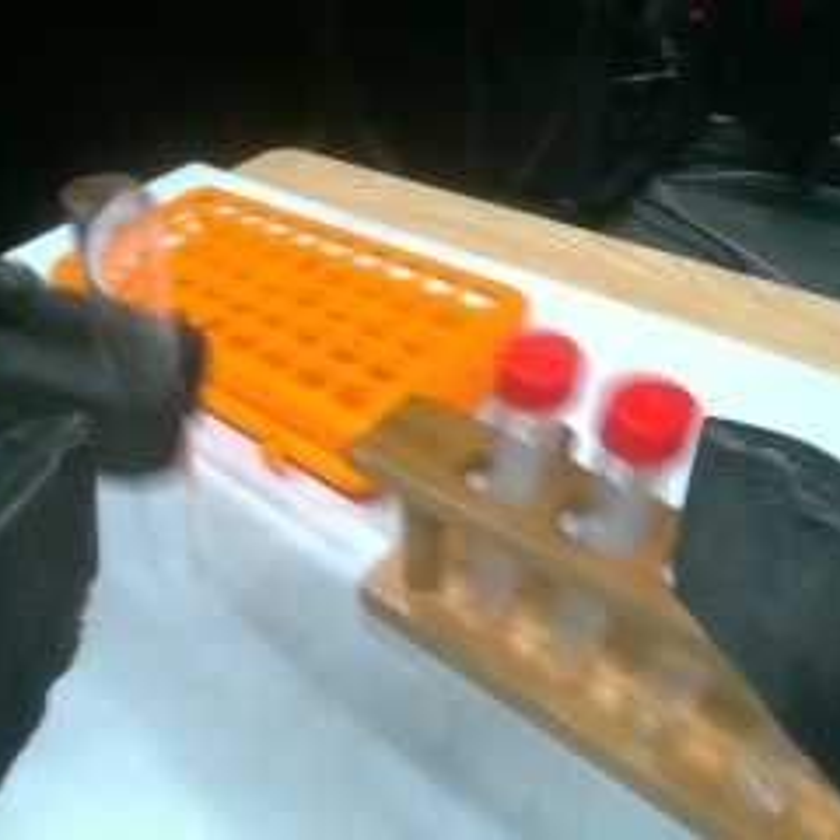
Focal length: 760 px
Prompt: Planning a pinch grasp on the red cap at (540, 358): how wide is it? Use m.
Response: approx. 0.018 meters

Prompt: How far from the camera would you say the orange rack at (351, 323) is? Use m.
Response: approx. 0.352 meters

